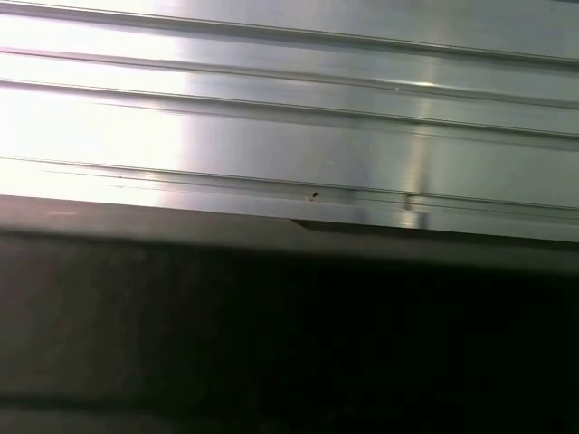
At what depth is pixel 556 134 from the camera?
0.601ft

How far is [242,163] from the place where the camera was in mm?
186

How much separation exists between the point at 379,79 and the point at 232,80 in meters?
0.074

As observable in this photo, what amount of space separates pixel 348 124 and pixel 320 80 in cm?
2.6

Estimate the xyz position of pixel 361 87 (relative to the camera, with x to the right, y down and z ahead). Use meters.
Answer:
(0.037, -0.069, 0.182)

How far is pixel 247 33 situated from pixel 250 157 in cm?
6.0

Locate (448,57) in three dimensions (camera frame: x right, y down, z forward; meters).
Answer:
(0.078, -0.080, 0.173)

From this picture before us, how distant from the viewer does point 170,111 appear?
18.4 centimetres

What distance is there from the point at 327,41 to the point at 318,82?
0.76 inches

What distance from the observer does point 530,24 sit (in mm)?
172

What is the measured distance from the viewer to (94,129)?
18.4 cm

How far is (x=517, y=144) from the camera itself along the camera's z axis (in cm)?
18.5

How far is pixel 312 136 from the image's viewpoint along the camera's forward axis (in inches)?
7.33

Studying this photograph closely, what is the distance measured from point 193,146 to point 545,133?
0.183 metres

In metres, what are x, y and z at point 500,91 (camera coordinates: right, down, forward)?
(0.108, -0.066, 0.180)

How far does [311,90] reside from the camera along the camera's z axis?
0.182m

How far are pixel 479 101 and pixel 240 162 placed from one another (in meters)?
0.127

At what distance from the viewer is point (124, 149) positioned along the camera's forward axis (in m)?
0.185
